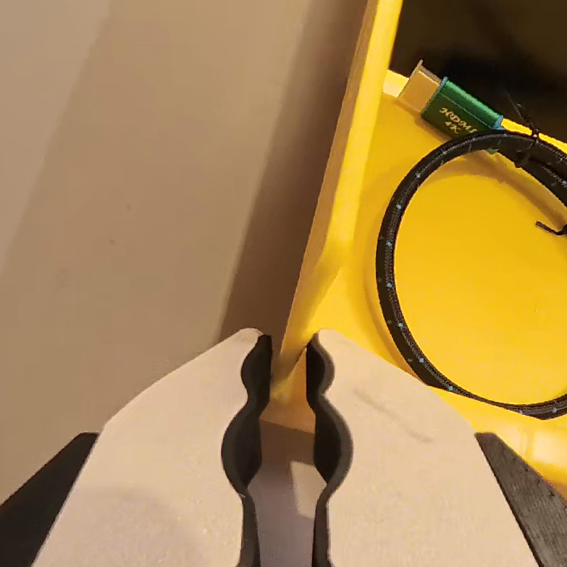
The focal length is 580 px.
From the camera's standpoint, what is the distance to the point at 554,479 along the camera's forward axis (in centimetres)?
14.9

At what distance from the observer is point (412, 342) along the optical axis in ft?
0.64

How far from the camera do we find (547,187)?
0.786ft

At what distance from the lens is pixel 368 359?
0.372 ft

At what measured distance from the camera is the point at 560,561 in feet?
0.22

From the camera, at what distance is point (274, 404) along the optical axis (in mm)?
149

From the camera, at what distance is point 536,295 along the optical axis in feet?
0.74
